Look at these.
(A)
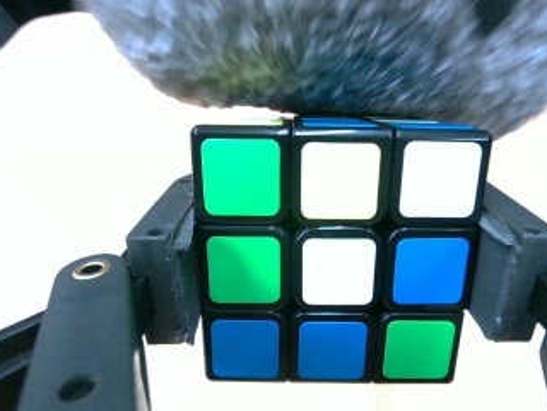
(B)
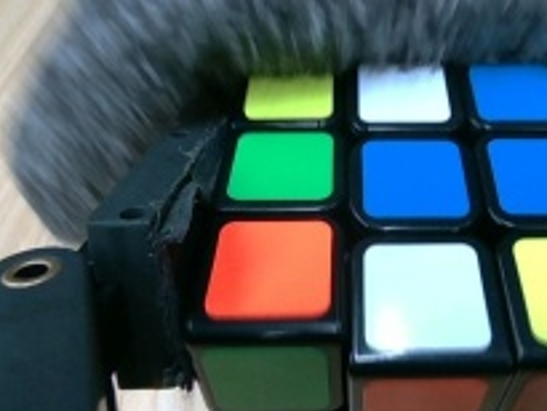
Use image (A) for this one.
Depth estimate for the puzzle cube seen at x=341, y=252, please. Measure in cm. 8.2 cm
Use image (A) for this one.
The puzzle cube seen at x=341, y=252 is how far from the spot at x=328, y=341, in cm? 2.2 cm
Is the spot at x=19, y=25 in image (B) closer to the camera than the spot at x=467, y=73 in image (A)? no
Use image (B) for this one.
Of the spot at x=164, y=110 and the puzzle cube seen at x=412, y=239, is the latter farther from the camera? no
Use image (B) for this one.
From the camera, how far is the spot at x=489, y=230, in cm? 8.1 cm
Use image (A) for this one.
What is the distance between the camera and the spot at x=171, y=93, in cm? 10.3 cm
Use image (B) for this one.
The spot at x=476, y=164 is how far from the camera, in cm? 8.7 cm
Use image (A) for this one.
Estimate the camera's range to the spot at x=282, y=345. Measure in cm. 8.9 cm
